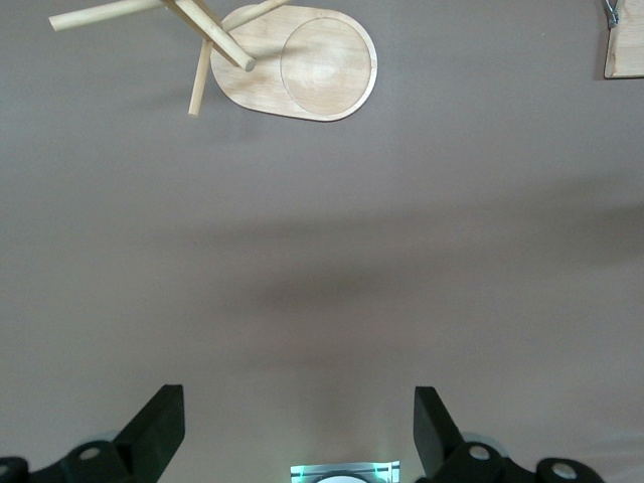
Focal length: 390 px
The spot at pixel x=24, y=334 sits 60.3 centimetres from the camera.
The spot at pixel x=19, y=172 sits 53.7 centimetres from the camera.
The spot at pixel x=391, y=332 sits 61.9 centimetres from the camera.
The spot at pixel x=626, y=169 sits 55.9 centimetres from the camera.
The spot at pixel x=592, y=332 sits 62.9 centimetres from the camera.
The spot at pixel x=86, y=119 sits 52.1 centimetres from the camera.
